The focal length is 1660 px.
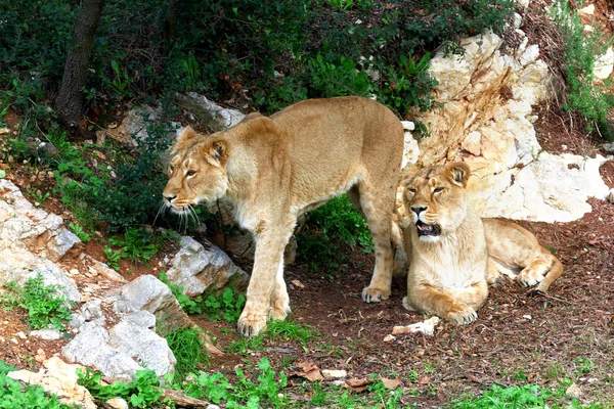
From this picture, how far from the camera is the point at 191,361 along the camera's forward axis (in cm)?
1222

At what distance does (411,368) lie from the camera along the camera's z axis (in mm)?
12172

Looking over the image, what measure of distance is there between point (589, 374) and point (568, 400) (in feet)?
3.13

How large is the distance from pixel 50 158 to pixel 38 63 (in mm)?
2321

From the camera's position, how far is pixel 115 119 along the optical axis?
1686cm

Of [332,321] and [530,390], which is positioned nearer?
[530,390]

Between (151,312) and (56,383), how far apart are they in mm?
2707

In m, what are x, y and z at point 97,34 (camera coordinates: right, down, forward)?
(-2.17, -1.77, 17.25)

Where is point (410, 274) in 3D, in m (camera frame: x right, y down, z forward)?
(0.94, 0.64, 15.08)

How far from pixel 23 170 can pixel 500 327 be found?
4.21 m

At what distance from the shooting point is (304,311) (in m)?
15.2

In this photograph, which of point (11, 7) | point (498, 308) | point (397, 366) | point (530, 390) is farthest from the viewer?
point (11, 7)

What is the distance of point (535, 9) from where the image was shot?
2289 centimetres

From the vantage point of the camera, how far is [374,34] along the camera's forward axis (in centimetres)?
1978

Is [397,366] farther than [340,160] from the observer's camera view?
No

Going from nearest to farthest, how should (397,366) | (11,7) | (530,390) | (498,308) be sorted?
(530,390), (397,366), (498,308), (11,7)

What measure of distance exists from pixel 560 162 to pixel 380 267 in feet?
18.7

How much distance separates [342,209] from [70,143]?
13.6 ft

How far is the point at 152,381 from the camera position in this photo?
33.5ft

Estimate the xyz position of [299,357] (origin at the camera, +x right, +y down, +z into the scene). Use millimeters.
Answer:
(-59, 1178, 12805)

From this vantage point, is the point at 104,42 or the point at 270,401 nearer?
the point at 270,401

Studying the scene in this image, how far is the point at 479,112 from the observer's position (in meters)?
21.2

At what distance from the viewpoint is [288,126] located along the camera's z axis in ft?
48.2
